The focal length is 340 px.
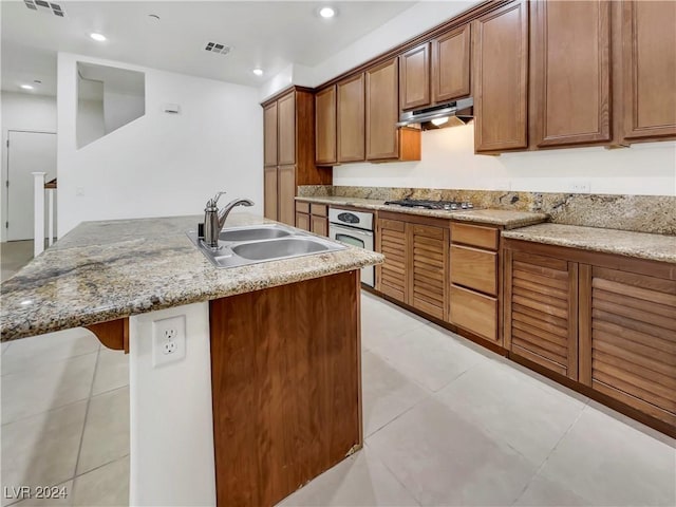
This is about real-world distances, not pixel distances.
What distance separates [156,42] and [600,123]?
4470 mm

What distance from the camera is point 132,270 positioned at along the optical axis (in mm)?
1093

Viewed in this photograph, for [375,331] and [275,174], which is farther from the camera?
[275,174]

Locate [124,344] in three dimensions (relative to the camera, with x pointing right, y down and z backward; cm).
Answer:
(-65, 28, -102)

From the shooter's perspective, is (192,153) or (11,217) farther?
(11,217)

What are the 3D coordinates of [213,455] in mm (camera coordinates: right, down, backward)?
(-407, 664, -1106)

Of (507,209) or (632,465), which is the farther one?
(507,209)

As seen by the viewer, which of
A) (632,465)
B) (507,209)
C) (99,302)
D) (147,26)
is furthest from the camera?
(147,26)

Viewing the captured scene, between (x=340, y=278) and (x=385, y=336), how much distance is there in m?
1.54

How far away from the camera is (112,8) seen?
322cm

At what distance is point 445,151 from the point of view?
11.0 ft

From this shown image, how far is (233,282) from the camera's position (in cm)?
98

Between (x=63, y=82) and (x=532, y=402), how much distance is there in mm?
5900

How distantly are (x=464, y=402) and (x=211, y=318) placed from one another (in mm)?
1557

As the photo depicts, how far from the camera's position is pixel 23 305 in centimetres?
77

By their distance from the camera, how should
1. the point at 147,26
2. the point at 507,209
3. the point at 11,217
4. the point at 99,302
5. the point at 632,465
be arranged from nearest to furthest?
the point at 99,302 < the point at 632,465 < the point at 507,209 < the point at 147,26 < the point at 11,217

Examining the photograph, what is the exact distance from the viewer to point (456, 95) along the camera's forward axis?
282cm

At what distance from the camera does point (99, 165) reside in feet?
14.8

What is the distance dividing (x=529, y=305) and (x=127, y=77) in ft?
19.2

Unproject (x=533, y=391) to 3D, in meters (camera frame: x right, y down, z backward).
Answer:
(1.18, 0.83, -2.03)

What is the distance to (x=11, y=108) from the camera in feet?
20.4

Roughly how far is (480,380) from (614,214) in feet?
4.55

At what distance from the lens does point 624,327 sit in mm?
1714
